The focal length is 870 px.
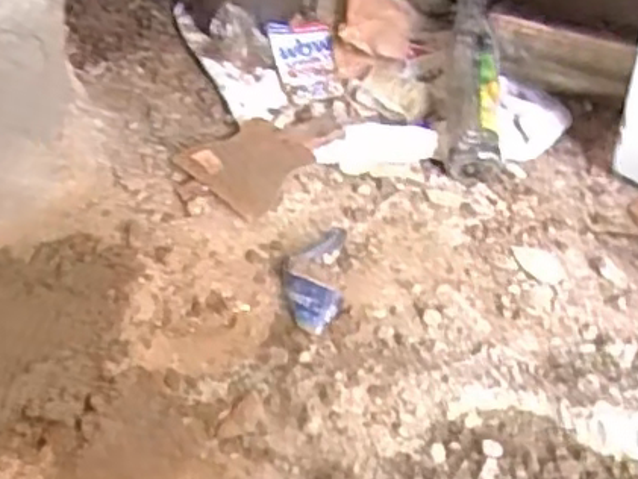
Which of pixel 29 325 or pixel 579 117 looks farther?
pixel 579 117

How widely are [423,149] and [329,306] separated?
0.229m

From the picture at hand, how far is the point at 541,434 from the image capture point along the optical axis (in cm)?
65.6

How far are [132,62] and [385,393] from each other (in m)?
0.601

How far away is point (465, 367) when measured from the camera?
721 mm

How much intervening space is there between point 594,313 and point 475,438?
191mm

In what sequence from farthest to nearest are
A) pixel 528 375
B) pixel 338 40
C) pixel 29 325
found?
pixel 338 40 → pixel 29 325 → pixel 528 375

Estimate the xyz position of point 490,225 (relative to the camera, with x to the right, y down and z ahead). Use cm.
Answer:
(17.1, -1.4, 85.3)

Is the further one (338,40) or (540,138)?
(338,40)

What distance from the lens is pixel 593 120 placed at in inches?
37.96

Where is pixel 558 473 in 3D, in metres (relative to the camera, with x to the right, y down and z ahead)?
(0.175, 0.172, 0.623)

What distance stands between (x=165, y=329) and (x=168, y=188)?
0.171 metres

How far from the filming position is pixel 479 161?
2.851 feet

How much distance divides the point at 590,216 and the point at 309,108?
33.8cm

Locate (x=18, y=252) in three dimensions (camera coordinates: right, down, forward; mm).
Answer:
(-280, 11, 861)

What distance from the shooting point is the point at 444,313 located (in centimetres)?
78.2

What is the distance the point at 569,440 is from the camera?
2.116 ft

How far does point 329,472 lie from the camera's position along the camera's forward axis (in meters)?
0.674

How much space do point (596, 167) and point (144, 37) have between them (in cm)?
60.9

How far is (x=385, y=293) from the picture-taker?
0.803 m

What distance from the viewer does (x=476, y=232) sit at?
2.788 feet

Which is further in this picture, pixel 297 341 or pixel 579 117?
pixel 579 117

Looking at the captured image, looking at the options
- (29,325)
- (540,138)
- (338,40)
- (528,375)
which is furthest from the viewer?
(338,40)
